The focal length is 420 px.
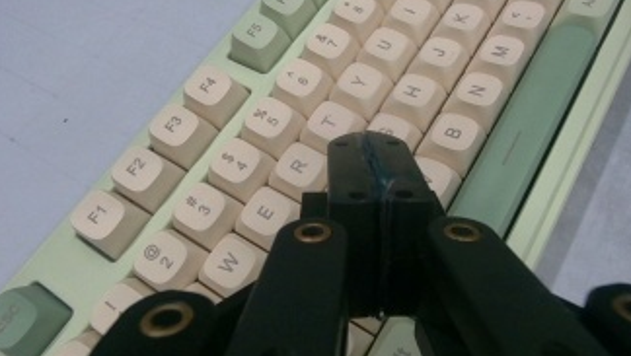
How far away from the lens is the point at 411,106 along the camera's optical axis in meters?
0.14

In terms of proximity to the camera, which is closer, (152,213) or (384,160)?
(384,160)

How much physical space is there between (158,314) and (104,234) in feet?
0.27

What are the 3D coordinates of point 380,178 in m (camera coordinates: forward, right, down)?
(0.090, 0.014, 0.000)

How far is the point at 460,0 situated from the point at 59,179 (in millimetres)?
190

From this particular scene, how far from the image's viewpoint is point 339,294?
0.205ft

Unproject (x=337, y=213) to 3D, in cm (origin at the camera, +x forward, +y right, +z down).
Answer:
(8.3, 0.5, 0.7)

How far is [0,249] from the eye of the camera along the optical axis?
0.19 meters

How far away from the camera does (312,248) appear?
0.07 meters

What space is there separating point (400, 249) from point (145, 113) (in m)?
0.17

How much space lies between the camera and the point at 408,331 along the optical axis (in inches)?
4.28

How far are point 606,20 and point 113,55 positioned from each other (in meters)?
0.23

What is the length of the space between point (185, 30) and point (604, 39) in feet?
0.64

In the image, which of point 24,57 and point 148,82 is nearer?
point 148,82

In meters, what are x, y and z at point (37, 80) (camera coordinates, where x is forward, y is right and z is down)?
(0.239, -0.150, -0.052)

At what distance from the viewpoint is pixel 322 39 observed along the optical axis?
0.16 meters

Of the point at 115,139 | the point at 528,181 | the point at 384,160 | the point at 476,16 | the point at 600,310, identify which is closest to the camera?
the point at 600,310

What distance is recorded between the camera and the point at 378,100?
14.8cm

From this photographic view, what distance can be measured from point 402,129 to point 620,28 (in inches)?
3.65

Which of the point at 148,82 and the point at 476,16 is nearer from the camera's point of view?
the point at 476,16

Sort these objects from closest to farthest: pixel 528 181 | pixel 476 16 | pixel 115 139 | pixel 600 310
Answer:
pixel 600 310
pixel 528 181
pixel 476 16
pixel 115 139

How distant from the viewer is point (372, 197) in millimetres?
84

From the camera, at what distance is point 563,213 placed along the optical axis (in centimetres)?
14.2
